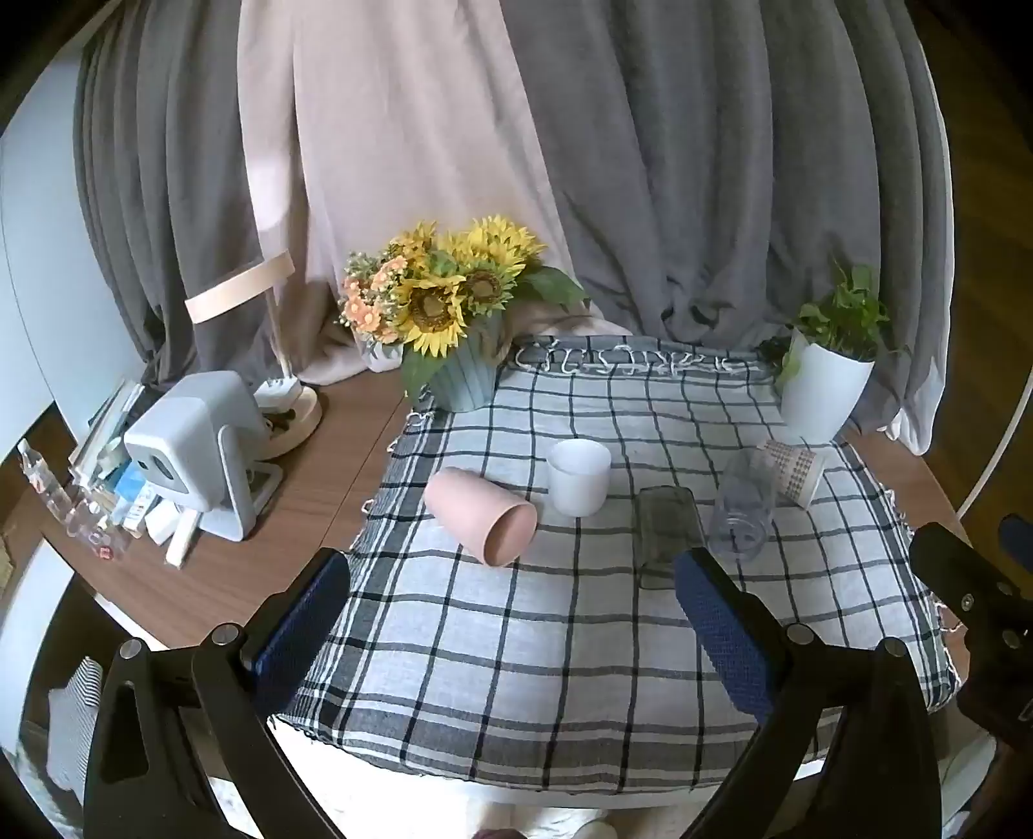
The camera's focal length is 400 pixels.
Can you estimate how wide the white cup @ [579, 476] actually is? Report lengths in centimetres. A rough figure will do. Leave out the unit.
6

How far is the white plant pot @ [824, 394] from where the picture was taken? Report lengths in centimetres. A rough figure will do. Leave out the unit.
42

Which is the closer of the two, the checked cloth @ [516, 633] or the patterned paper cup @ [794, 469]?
checked cloth

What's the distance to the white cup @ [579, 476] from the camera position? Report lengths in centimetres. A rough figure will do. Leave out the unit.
38

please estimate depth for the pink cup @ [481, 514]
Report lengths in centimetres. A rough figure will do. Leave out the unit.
35

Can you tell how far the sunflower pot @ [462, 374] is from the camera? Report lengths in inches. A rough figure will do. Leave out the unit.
21

